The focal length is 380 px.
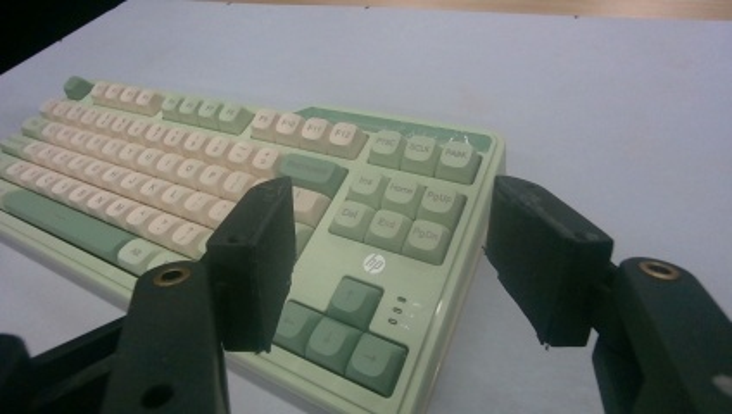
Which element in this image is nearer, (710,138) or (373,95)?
(710,138)

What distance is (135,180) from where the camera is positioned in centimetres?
22.8

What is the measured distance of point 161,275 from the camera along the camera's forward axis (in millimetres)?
71

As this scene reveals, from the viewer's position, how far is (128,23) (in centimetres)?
49.5

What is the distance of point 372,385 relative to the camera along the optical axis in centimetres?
13.8

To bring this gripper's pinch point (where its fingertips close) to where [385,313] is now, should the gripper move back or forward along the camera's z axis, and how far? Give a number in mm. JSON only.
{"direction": "forward", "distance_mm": 42}

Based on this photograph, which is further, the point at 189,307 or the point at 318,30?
the point at 318,30

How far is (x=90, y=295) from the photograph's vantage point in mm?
216

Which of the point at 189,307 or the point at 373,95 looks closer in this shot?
the point at 189,307

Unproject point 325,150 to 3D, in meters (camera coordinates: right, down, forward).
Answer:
(-0.023, -0.032, 0.215)

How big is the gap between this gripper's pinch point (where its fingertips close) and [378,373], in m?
0.061

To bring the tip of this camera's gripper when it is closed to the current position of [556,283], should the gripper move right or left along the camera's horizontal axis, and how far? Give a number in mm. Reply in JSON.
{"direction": "right", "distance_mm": 30}

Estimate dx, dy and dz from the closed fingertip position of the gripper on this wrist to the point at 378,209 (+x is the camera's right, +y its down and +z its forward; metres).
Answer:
(-0.002, -0.005, 0.071)

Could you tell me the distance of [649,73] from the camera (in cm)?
25.4

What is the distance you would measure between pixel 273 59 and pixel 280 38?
4.0cm

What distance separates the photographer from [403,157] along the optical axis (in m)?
0.193

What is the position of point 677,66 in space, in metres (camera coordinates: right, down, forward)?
(0.212, -0.095, 0.253)

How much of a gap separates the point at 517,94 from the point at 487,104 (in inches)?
0.90

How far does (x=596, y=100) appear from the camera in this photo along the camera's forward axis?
247 mm

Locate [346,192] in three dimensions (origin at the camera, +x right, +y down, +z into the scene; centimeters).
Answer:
(-1.0, -0.7, 19.5)

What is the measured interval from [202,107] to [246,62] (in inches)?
5.28

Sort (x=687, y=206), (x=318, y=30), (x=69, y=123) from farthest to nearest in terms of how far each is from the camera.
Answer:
1. (x=318, y=30)
2. (x=69, y=123)
3. (x=687, y=206)

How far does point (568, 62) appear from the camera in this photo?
0.908 ft

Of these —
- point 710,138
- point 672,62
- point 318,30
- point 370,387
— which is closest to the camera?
point 370,387

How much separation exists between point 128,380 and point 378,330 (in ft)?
0.365

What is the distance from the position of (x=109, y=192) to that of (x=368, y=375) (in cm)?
20.0

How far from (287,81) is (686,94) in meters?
0.290
